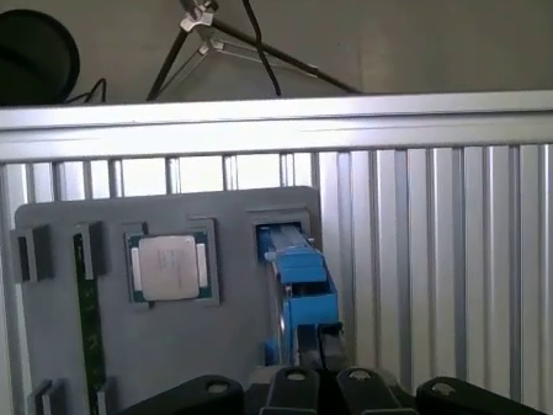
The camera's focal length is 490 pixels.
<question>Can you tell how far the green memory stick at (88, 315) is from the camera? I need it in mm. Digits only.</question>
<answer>320</answer>
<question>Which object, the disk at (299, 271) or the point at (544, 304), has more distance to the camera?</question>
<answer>point at (544, 304)</answer>
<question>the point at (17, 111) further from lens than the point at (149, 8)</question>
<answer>No.</answer>
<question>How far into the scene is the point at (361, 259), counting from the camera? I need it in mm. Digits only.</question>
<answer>342</answer>
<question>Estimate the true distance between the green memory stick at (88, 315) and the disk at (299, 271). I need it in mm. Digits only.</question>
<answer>189</answer>
